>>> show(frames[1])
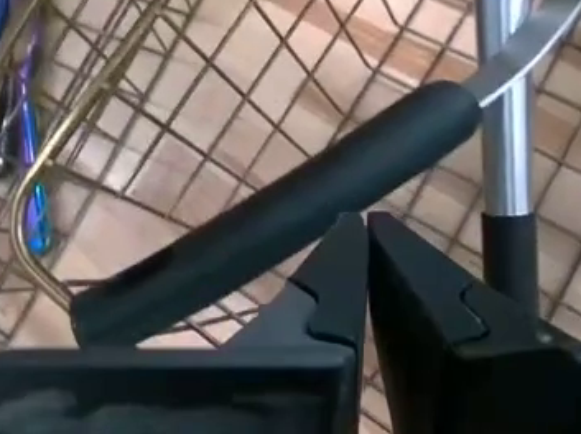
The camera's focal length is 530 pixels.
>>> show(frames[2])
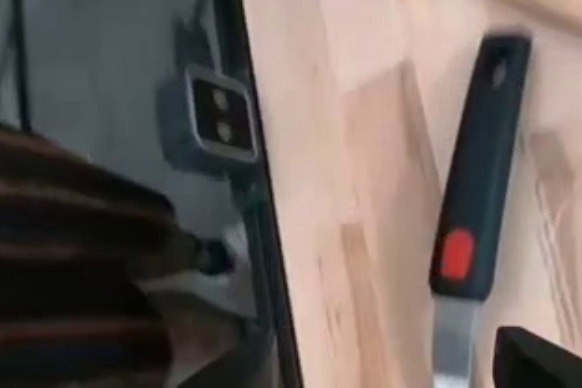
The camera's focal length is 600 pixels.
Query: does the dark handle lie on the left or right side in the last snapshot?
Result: right
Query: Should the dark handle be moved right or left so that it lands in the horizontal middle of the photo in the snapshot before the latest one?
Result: right
